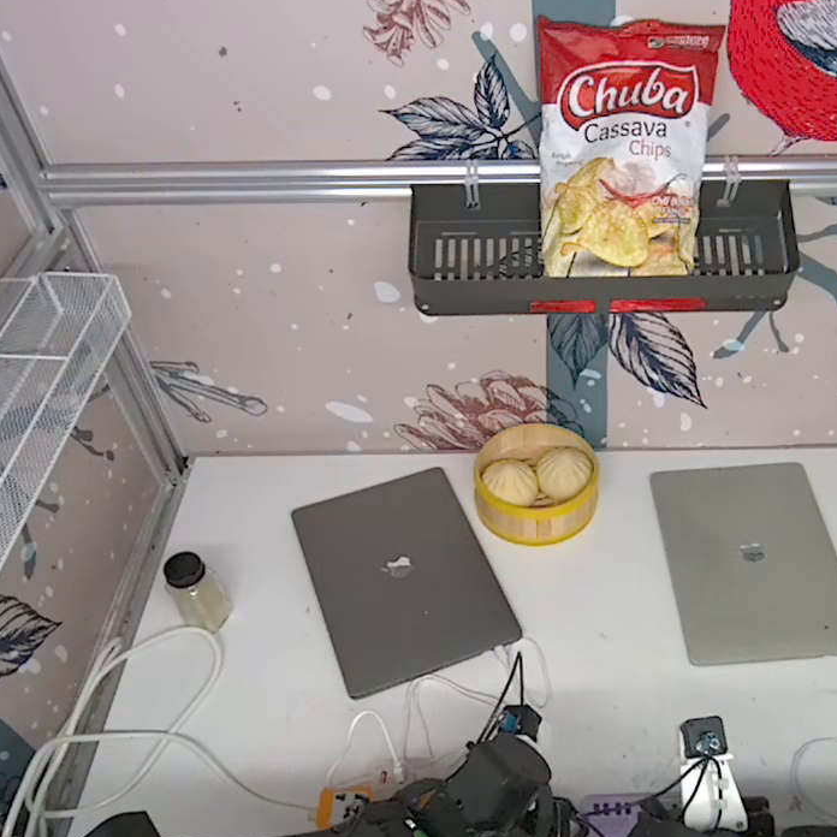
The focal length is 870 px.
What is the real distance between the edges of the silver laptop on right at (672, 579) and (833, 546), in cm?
21.6
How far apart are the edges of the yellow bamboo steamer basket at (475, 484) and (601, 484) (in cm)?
16.3
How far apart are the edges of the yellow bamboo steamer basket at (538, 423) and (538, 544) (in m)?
0.186
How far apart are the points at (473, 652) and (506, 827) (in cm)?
34.8
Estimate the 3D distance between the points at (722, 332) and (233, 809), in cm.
82.5
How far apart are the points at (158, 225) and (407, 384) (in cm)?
35.6
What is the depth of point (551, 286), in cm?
90.9
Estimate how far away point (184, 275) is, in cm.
106.5
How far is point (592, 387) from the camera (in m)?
1.213
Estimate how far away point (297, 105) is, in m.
0.920
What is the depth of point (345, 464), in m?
1.249
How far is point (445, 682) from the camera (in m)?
1.005
